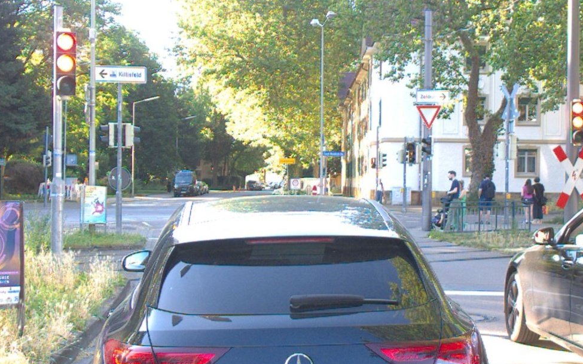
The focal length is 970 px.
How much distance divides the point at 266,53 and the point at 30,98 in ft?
50.0

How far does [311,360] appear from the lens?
11.9 feet

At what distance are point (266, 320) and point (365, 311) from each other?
386mm

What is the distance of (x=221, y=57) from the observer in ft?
218

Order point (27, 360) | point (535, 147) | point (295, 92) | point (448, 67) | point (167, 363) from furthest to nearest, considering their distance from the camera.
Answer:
point (295, 92) > point (535, 147) > point (448, 67) > point (27, 360) > point (167, 363)

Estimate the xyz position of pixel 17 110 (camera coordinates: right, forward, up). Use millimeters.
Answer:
(-17831, 62539, 4409)

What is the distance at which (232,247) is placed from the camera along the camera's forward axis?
4.10m

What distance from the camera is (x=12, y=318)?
8.52 m

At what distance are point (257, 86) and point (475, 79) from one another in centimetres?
3192

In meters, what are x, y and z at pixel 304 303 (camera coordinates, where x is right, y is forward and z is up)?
(0.05, 3.73, -0.45)

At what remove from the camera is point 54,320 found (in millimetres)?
8236

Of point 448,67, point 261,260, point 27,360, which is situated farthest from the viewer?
point 448,67

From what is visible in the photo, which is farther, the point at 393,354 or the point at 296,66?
the point at 296,66

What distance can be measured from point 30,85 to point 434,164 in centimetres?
2590

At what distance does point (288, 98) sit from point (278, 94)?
2.46m

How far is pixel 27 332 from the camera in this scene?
8291mm

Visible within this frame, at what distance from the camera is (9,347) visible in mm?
7590

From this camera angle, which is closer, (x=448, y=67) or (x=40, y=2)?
(x=448, y=67)

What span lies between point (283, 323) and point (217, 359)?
0.91 ft

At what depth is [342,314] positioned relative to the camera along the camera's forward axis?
3697 mm

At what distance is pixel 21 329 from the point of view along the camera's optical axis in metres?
8.22

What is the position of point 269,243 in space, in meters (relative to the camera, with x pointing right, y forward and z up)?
(-0.09, 4.10, -0.25)

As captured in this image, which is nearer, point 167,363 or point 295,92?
point 167,363
